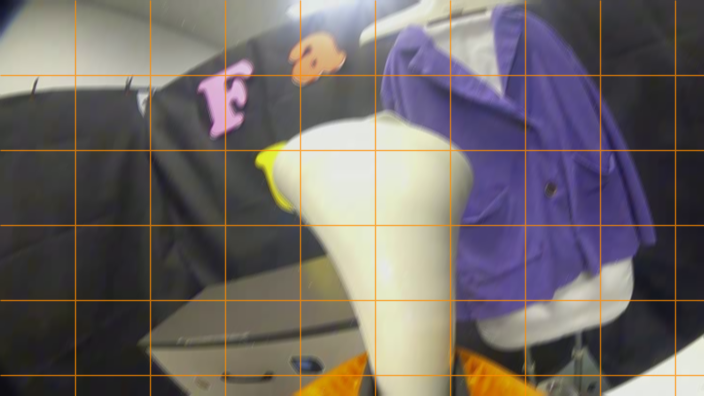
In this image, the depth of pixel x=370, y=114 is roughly 44 inches.
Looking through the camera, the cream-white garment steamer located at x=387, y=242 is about 5 inches away.
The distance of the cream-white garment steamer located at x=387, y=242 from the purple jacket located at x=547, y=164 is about 17 inches.
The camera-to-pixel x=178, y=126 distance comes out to 48 inches.
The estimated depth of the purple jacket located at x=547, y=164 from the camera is 17 inches.
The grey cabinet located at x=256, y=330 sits 16 inches from the camera.
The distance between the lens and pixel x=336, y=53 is 45 inches.
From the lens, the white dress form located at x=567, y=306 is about 16 inches away.
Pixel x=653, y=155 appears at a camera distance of 26 inches.
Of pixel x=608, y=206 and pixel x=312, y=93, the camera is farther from pixel x=312, y=93.
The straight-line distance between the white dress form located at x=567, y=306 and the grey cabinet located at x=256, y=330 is 19 inches.
